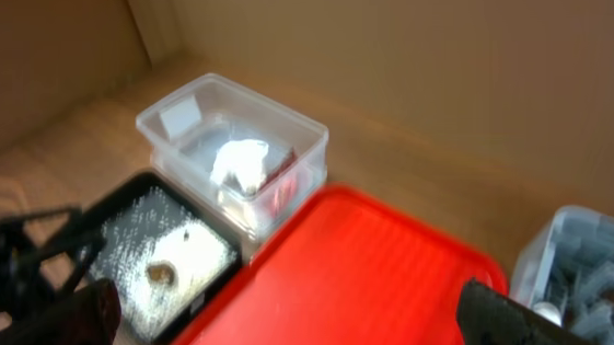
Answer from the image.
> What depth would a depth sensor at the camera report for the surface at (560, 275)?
roughly 0.475m
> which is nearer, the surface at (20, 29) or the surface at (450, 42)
the surface at (450, 42)
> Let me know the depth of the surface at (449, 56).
roughly 0.542m
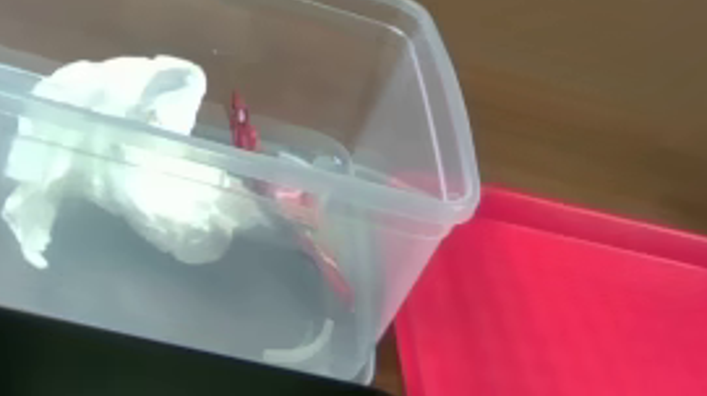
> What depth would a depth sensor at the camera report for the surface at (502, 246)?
roughly 0.463m
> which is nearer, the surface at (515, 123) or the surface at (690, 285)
the surface at (690, 285)
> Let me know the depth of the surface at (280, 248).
roughly 0.287m
